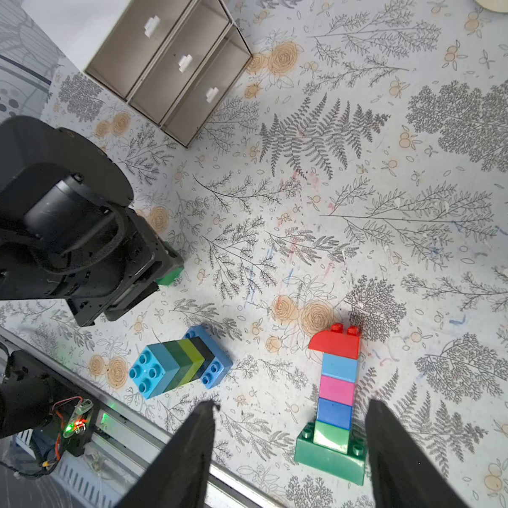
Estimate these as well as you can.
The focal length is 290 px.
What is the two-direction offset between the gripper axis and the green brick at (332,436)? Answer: 3.7 cm to the right, then 16.5 cm down
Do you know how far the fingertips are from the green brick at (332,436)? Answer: 19.6 cm
